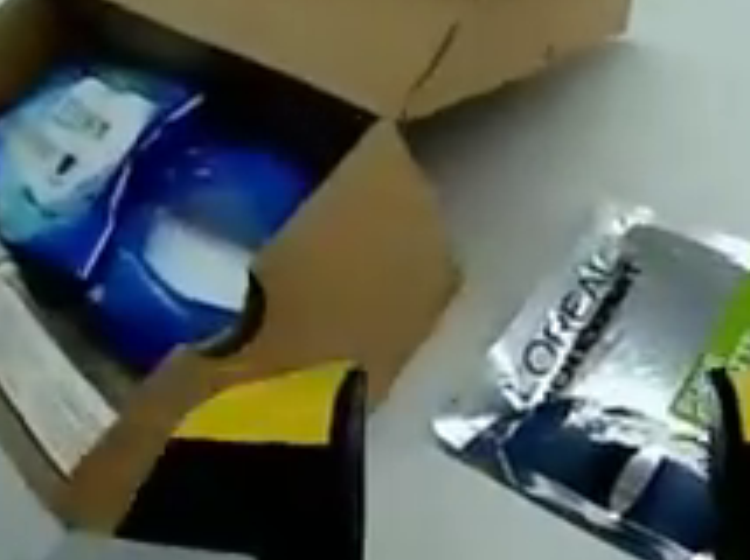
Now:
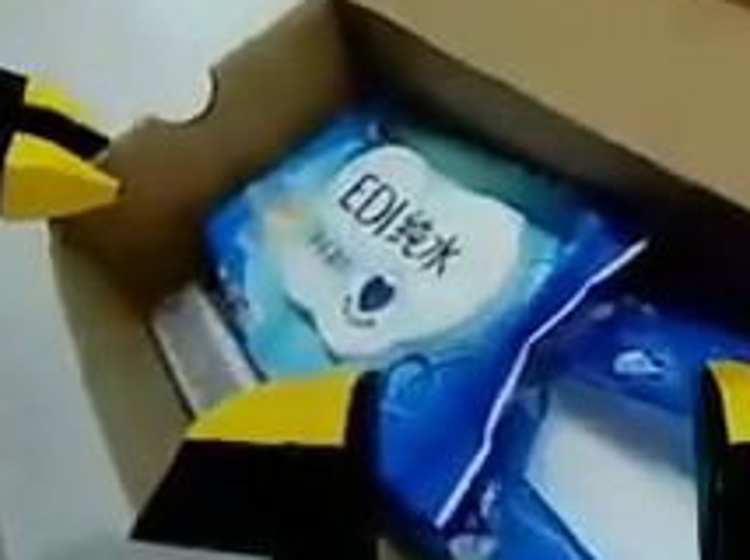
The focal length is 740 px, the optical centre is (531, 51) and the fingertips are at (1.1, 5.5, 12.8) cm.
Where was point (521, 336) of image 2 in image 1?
[131, 162]
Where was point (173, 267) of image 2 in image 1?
out of view
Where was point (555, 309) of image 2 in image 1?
[146, 140]
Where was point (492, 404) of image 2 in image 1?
[110, 204]
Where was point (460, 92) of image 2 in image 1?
[125, 31]
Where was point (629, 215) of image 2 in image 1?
[195, 81]
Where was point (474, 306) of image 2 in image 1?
[113, 154]
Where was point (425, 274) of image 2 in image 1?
[92, 144]
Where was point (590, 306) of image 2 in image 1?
[165, 135]
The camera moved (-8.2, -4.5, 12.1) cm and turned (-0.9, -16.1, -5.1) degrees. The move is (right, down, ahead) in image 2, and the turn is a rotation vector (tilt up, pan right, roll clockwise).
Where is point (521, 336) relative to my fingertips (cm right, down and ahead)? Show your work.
Same point in image 1: (131, 162)
Lens distortion: significant, but it mostly cancels in the depth
Corrected for the turn = (131, 162) rotated by (0.9, 16.1, 5.1) degrees = (363, 116)
Shift in y = 116 − 336 = -220 px
Pixels from centre = 116 − 51 = 65 px
Depth = (focal length × move down − pixels from centre × move ahead) / shift = (740 × (-4.5) − 65 × 12.1) / (-220) = (-3330 − 786.5) / (-220) = -4116.5 / (-220) = 18.7 cm
Right of the camera ≈ -0.3 cm
Down from the camera ≈ 7.6 cm
From the fingertips = (right, down, depth) − fingertips = (-0.3, 7.6, 18.7) − (1.1, 5.5, 12.8) = (-1.4, 2.1, 5.9) cm
Between the fingers? no
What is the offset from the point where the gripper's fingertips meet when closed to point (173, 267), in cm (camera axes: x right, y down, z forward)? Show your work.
Same point in image 1: out of view, so can't triangulate
Estimated depth ≈ 27.4 cm
Right of the camera ≈ -15.0 cm
Down from the camera ≈ 9.1 cm
From the fingertips = (right, down, depth) − fingertips = (-15.0, 9.1, 27.4) − (1.1, 5.5, 12.8) = (-16.1, 3.6, 14.6) cm
Between the fingers? no
